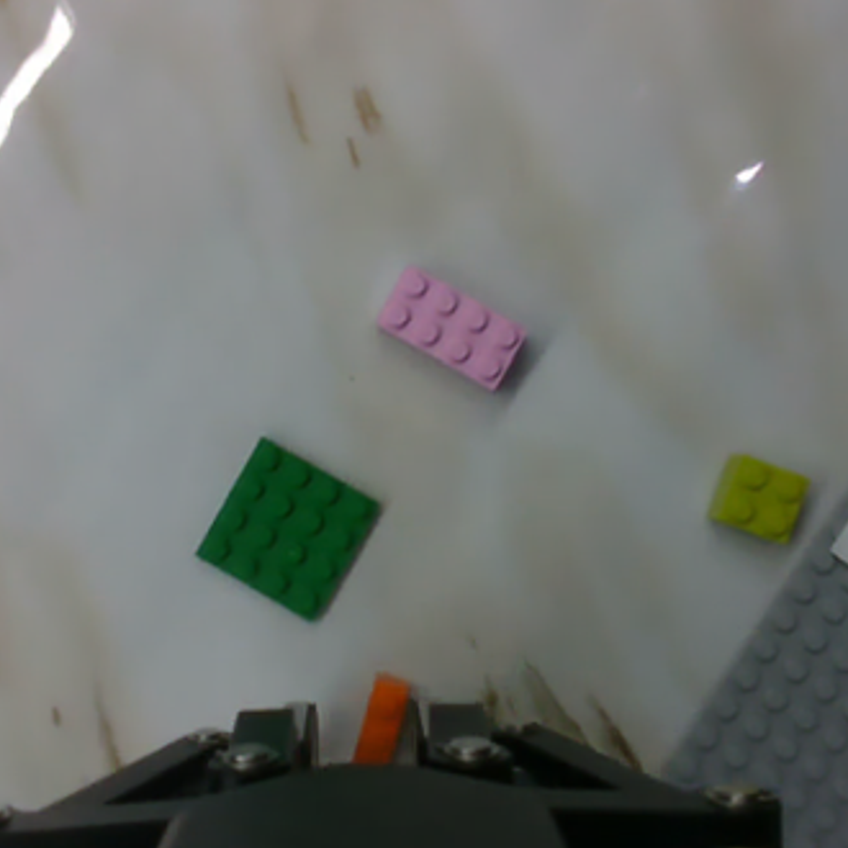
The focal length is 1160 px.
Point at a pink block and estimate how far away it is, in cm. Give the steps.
Position in the image: (432, 319)
Edge pixels: (390, 293), (511, 361)
Size in the image = √((511 - 390)² + (361 - 293)²) = 139 px
Actual size ≈ 3.2 cm
Depth = focal length · actual size / size in the image = 1160 · 3.2 / 139 = 26.7 cm
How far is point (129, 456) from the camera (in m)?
0.27
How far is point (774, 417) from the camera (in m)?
0.27
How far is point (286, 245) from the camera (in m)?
0.27
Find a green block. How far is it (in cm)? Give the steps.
Position in the image: (296, 520)
Edge pixels: (230, 496), (348, 564)
Size in the image = √((348 - 230)² + (564 - 496)²) = 136 px
Actual size ≈ 3.1 cm
Depth = focal length · actual size / size in the image = 1160 · 3.1 / 136 = 26.4 cm
